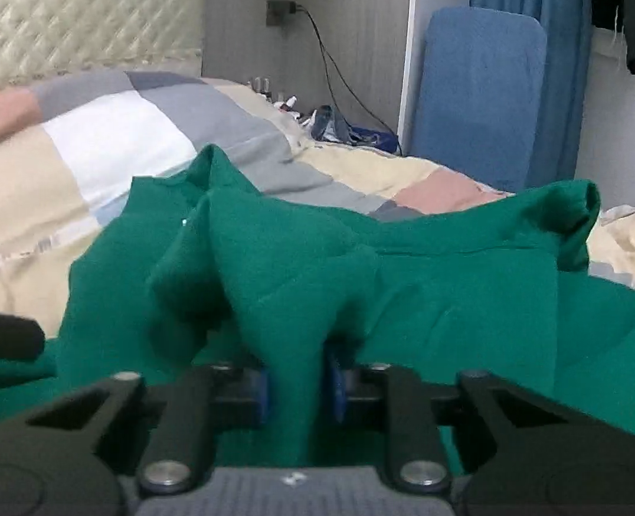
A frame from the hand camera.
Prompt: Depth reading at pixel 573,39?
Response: 154.8 cm

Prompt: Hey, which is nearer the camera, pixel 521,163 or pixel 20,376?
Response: pixel 20,376

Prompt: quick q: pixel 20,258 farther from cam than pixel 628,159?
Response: no

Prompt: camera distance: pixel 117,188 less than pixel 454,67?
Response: yes

